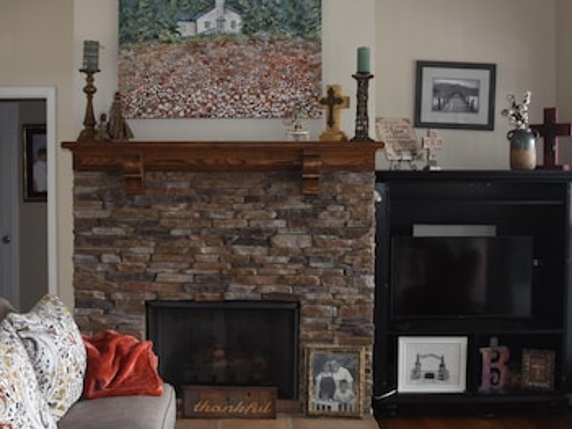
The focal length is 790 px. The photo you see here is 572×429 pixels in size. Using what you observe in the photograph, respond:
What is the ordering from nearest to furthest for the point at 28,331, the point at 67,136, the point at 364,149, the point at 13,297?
the point at 28,331
the point at 364,149
the point at 67,136
the point at 13,297

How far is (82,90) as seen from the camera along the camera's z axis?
444cm

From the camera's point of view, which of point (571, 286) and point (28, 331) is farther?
point (571, 286)

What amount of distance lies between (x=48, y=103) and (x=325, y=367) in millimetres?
2442

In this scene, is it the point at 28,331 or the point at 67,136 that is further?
the point at 67,136

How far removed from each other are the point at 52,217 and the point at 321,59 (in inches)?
79.0

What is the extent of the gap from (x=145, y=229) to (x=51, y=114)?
1161mm

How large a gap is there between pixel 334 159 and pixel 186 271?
41.5 inches

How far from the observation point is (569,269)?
4.76 meters

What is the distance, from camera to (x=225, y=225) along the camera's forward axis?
4499 mm

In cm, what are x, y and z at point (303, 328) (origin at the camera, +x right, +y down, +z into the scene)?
(10, 65, 454)

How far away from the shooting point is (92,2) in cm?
445

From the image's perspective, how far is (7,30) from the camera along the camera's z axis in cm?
502

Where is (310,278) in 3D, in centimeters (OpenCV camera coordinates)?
(14, 36, 453)

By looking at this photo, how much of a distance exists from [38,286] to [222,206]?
2.55 m

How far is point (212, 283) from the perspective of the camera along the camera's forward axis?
4.51m

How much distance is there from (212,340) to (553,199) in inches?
85.3

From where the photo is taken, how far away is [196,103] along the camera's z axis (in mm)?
4477

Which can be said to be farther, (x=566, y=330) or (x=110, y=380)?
(x=566, y=330)

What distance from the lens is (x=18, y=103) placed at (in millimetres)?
6163

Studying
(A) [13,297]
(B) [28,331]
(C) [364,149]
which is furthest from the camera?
(A) [13,297]

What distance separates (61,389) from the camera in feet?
9.71

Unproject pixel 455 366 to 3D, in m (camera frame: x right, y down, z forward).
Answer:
(0.98, 0.88, 4.73)
